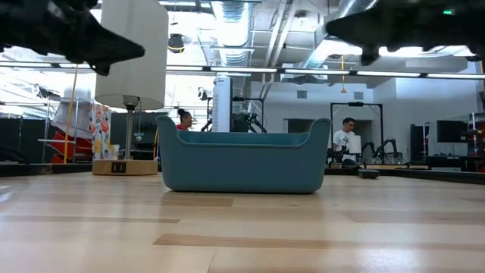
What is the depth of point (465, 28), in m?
0.303
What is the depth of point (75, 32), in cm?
31.3
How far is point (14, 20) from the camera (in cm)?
31.0
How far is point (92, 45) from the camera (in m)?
0.329
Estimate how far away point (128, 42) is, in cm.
34.7
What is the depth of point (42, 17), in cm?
25.6
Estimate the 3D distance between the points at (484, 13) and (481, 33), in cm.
2.4
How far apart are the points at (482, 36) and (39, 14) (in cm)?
51.2
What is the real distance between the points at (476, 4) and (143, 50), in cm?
43.3
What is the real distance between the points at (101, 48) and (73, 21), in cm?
4.1
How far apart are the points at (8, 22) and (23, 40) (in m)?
0.027
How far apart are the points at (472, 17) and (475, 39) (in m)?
0.032
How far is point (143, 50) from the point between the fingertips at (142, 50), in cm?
0.3
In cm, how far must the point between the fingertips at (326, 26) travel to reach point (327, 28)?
0.6
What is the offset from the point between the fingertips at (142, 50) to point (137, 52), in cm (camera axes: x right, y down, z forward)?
-0.4, 0.6, -0.8
